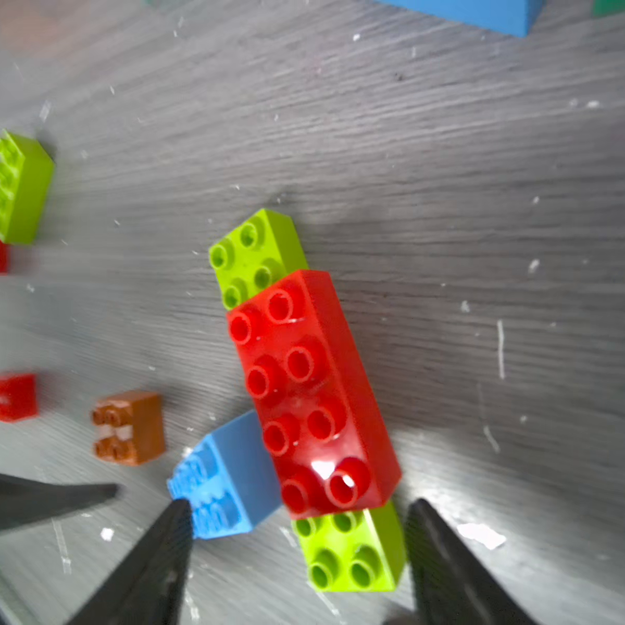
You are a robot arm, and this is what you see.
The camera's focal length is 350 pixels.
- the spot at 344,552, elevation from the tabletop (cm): 3
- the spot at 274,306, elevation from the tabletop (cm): 4
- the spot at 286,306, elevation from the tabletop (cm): 4
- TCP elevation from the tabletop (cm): 5
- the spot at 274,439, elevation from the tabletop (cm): 4
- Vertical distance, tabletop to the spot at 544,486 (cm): 0
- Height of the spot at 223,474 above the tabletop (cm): 4
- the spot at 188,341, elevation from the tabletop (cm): 0
